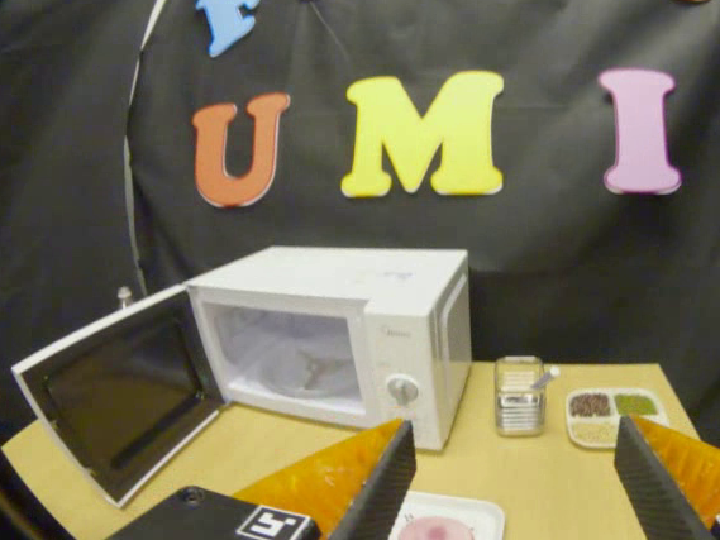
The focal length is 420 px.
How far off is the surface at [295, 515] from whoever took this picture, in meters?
About 0.080 m.
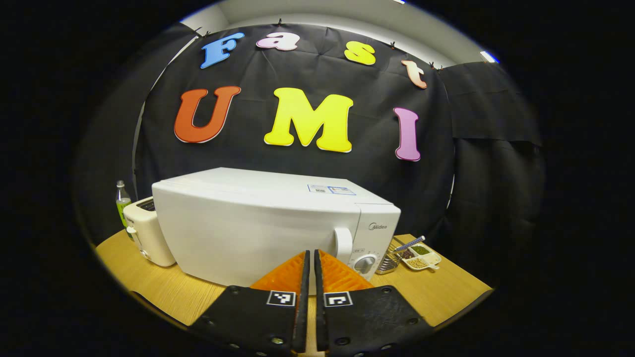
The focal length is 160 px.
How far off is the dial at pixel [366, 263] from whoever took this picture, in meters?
About 0.203 m.
